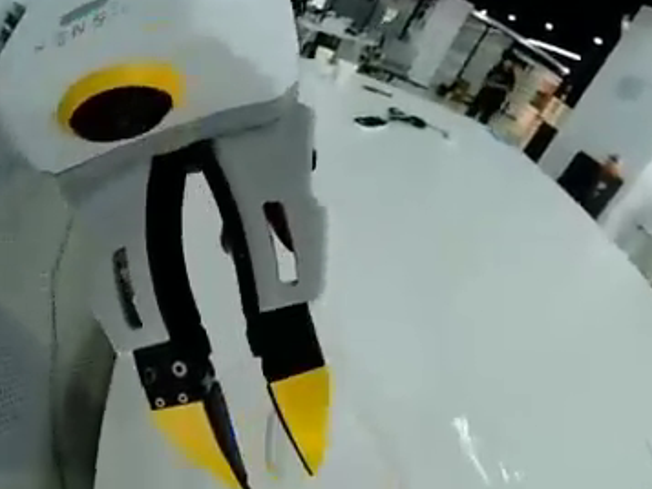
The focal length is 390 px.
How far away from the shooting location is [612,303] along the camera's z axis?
594mm

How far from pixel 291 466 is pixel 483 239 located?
1.576 feet

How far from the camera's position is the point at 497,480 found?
0.769 feet

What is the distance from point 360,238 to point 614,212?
2.675m

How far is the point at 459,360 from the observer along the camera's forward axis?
13.22 inches

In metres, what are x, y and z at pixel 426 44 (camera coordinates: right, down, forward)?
(1.281, -3.029, 5.016)

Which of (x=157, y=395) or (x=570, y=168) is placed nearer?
(x=157, y=395)

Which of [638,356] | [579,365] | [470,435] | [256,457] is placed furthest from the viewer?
[638,356]

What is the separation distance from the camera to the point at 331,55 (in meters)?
1.332

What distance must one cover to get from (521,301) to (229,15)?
500mm

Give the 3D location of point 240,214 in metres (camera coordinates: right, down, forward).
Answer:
(-0.027, -0.010, 0.118)

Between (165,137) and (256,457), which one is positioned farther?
(256,457)

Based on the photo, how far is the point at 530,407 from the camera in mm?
310

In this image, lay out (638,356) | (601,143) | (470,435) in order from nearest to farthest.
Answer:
(470,435), (638,356), (601,143)

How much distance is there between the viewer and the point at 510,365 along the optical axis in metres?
0.351

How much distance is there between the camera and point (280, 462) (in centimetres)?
21.2

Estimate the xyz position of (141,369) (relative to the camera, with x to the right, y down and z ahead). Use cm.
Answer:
(-6.7, 4.0, 12.0)

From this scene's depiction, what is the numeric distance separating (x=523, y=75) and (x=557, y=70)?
556 mm

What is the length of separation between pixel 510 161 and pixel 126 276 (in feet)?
4.401

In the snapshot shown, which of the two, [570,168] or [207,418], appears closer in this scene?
[207,418]

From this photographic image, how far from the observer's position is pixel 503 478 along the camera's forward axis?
23.6cm

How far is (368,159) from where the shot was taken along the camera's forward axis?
0.681 m

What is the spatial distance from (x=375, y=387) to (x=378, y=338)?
0.181 ft
